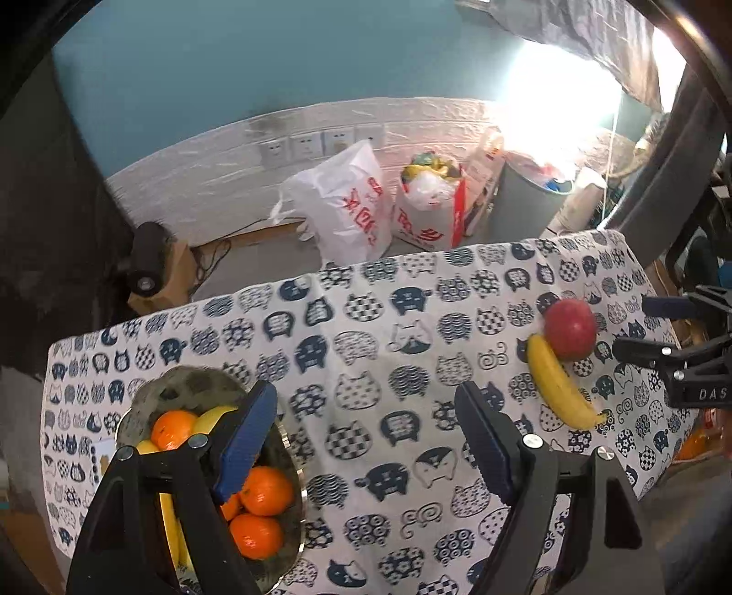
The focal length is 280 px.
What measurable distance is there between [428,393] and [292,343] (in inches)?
5.89

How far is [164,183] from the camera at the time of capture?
0.606 metres

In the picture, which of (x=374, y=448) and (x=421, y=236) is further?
(x=421, y=236)

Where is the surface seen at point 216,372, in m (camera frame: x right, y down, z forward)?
(-0.140, 0.060, 0.236)

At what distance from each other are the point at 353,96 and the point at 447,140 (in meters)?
0.314

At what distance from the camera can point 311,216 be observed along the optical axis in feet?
2.192

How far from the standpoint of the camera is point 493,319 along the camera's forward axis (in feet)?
1.017

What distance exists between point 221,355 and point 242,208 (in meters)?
0.640

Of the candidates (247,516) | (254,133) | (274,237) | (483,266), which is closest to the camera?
(247,516)

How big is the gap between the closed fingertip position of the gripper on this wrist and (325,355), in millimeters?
141

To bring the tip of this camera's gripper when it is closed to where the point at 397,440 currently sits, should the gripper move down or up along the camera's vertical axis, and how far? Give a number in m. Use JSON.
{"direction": "down", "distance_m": 0.085}

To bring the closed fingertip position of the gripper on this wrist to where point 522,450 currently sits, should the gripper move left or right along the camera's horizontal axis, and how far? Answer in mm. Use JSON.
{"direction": "right", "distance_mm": 48}

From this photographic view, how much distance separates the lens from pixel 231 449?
0.071m

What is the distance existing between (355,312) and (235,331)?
0.142 metres

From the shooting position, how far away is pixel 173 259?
727mm

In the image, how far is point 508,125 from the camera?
2.167 feet

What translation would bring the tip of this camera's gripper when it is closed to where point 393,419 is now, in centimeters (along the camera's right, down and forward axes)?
(2.8, 6.8, 11.6)

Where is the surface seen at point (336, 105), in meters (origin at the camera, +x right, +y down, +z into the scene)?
(-0.068, -0.515, 0.569)

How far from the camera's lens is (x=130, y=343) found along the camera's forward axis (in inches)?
11.42

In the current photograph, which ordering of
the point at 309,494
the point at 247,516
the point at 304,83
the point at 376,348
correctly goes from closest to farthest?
1. the point at 247,516
2. the point at 309,494
3. the point at 376,348
4. the point at 304,83

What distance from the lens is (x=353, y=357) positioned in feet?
0.885

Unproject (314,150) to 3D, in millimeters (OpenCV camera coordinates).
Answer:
(-134, -434, 672)

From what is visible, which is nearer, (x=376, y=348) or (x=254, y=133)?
(x=376, y=348)

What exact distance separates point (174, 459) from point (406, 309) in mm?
272

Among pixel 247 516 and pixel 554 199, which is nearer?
pixel 247 516

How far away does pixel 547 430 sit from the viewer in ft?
0.797

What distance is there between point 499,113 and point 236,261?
0.965 m
